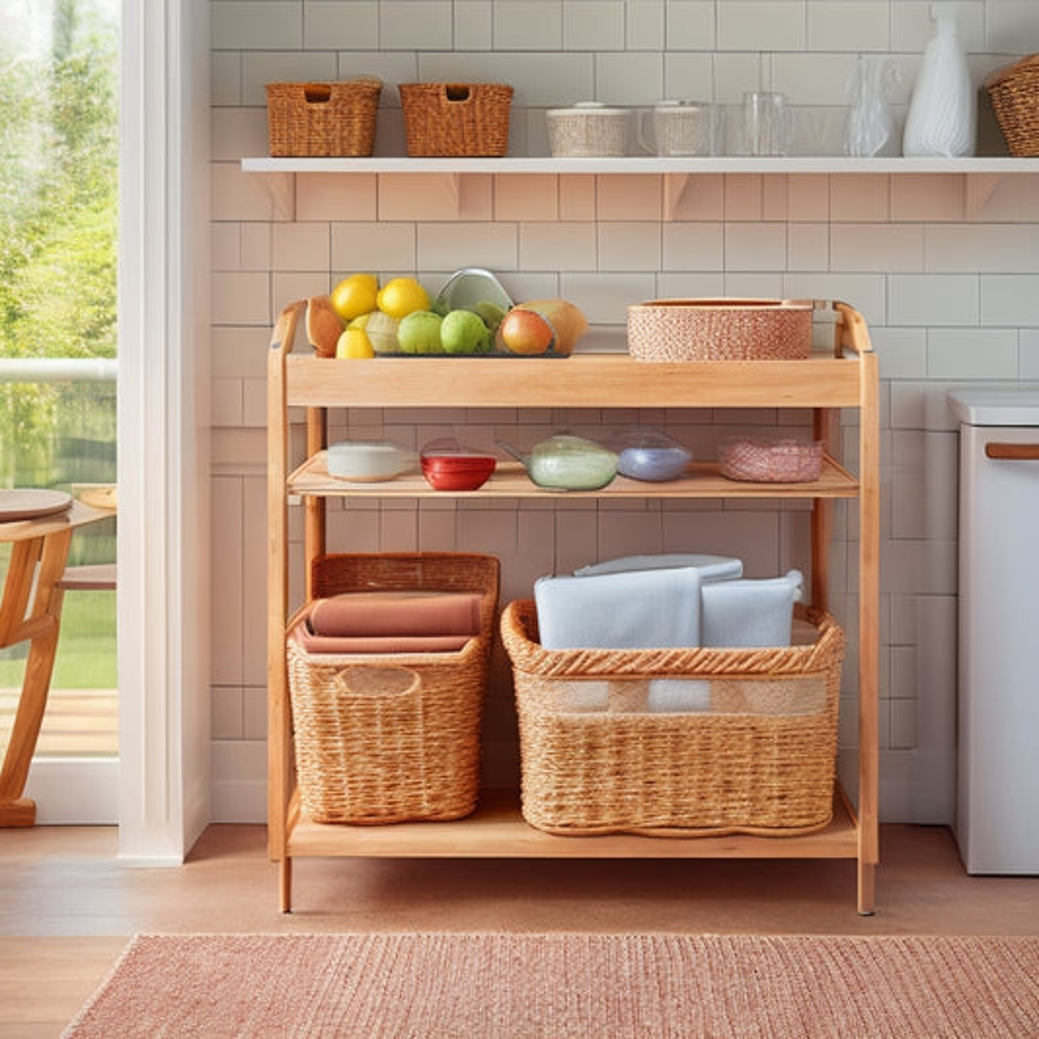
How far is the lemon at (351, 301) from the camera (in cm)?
354.1
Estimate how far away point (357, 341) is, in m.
3.340
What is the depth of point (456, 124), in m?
3.457
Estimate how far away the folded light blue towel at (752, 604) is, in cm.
319.5
